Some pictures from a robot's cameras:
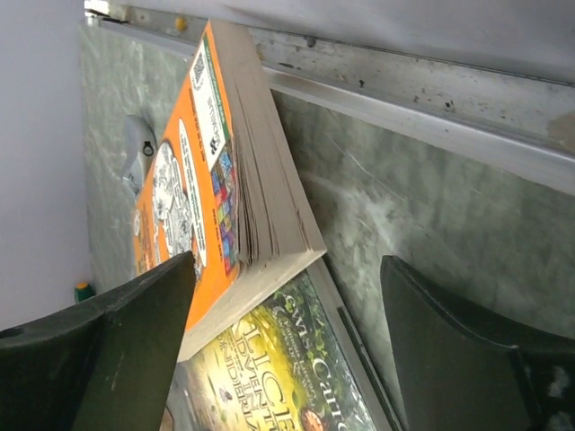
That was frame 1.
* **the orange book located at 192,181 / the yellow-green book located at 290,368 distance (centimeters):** 10.8
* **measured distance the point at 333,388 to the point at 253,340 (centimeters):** 6.1
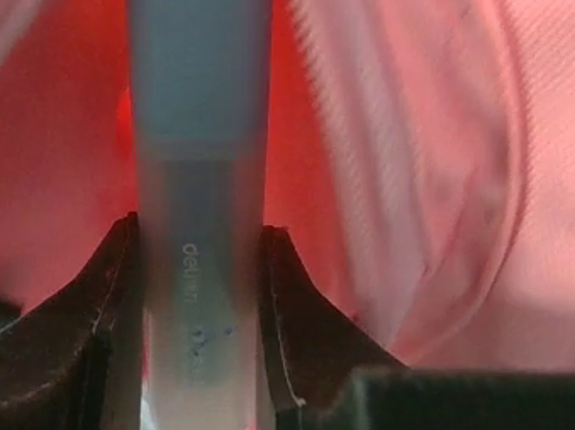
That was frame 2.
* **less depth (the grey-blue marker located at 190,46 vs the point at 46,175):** grey-blue marker located at 190,46
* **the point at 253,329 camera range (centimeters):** 13.9
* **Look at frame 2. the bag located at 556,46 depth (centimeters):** 11.4
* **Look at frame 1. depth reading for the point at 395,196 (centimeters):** 14.6
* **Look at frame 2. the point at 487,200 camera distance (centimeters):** 13.1
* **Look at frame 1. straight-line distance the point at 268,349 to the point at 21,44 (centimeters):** 47.3
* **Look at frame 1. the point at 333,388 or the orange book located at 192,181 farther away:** orange book located at 192,181
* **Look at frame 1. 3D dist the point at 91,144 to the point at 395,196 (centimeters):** 46.5
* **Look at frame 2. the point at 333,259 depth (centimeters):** 14.6
